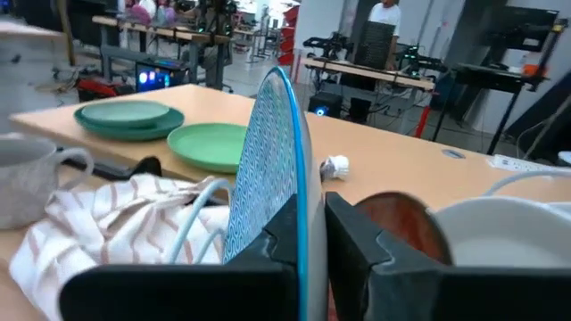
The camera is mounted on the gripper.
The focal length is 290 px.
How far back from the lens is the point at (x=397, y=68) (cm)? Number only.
337.8
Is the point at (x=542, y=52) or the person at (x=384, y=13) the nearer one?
point at (x=542, y=52)
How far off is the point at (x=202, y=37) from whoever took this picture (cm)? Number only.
330.3
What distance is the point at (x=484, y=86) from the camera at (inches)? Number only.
119.7
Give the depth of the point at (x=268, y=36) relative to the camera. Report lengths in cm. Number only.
505.2
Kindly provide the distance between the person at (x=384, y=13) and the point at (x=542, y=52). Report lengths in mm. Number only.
1568
